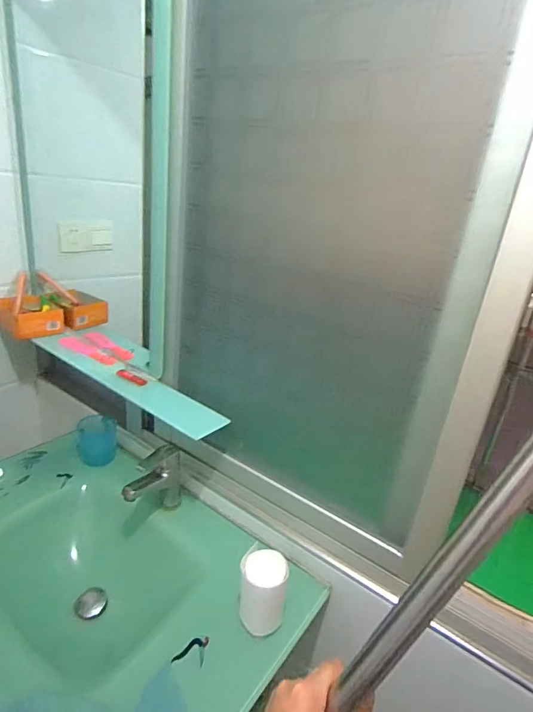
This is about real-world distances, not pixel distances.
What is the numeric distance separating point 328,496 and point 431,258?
475 millimetres

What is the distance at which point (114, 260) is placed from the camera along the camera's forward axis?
1.490 meters

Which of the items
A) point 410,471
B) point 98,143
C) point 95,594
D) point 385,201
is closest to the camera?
point 385,201

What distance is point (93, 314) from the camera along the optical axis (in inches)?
49.31

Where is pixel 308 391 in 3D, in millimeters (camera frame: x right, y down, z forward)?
(78, 67, 799)

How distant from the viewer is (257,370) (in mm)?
850

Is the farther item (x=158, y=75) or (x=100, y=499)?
(x=100, y=499)

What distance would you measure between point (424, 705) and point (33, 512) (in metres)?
0.936

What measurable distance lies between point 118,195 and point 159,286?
71.3 cm

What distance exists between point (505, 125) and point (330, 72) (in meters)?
0.255

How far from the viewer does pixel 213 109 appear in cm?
75.9

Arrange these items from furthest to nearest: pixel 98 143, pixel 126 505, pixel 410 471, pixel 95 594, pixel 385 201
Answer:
pixel 98 143 > pixel 126 505 > pixel 95 594 > pixel 410 471 > pixel 385 201

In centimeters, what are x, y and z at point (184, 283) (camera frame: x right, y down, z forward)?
(-17.4, -15.5, 90.2)

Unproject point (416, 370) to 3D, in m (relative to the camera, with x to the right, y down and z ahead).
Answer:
(0.241, 0.022, 0.678)

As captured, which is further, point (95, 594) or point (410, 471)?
point (95, 594)

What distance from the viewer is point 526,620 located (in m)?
0.735

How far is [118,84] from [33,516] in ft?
4.093

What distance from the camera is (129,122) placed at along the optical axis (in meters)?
1.375

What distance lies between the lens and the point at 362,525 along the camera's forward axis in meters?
0.777

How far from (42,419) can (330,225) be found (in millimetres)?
1158

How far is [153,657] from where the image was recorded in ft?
2.255

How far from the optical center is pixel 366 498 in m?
0.770

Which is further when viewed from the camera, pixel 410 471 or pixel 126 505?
pixel 126 505
